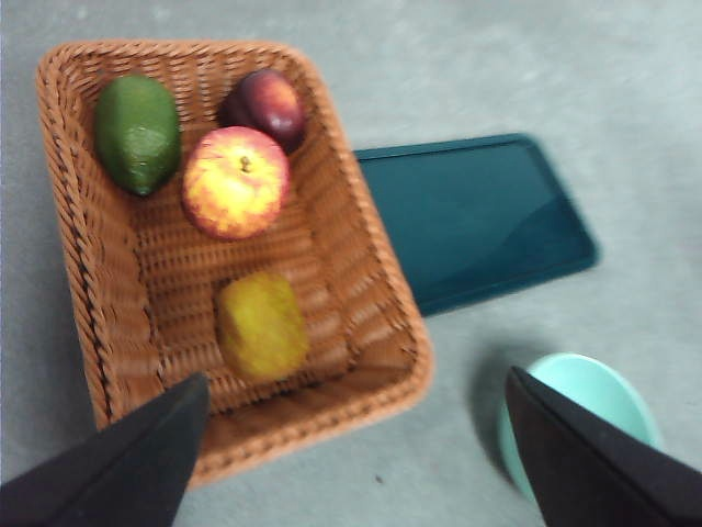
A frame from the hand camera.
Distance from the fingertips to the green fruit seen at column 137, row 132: 10.6 inches.
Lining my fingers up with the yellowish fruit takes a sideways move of 2.4 inches left.
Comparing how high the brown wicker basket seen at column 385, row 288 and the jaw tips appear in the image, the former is higher.
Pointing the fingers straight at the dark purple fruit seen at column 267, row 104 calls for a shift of 2.6 inches left and 2.1 inches up.
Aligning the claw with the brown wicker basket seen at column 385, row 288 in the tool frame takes 0.7 inches right and 2.6 inches down.
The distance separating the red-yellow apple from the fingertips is 8.7 inches.
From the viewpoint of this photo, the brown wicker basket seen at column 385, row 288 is 13.6 inches away.
